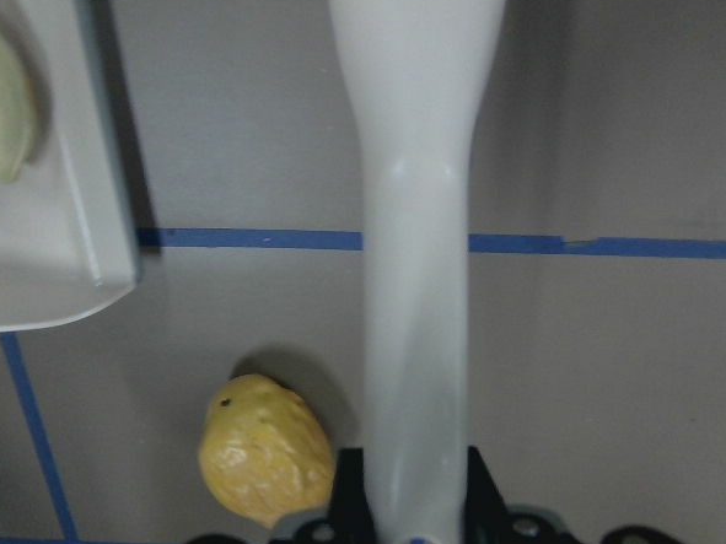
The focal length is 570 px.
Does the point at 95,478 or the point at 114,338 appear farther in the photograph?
the point at 95,478

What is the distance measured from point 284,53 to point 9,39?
11.6 cm

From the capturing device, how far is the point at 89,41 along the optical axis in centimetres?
24.1

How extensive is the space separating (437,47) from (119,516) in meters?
0.381

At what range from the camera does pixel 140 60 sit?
0.804 feet

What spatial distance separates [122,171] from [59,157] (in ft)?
0.090

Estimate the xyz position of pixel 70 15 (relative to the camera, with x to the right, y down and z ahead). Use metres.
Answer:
(-0.120, -0.106, 0.234)

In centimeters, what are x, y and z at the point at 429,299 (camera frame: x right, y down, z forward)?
(1.4, 0.6, 12.0)

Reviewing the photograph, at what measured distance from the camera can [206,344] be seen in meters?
0.313

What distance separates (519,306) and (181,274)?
6.87 inches

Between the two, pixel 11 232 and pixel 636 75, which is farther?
pixel 11 232

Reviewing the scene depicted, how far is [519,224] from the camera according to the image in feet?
0.891

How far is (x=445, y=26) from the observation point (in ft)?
0.373

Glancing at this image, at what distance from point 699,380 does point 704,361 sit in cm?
1.3

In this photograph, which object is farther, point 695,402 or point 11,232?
point 695,402

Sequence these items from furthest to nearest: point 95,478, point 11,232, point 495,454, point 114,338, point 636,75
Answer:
point 95,478 > point 495,454 > point 114,338 > point 11,232 > point 636,75

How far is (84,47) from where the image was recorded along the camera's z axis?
0.787ft

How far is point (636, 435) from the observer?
329 millimetres

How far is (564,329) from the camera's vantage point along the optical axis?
0.976 ft

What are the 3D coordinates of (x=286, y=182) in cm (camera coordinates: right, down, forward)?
(-3.6, -4.2, 26.7)

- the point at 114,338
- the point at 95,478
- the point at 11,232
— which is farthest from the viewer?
the point at 95,478

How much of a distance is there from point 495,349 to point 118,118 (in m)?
0.218

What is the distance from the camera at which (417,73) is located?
4.51 inches
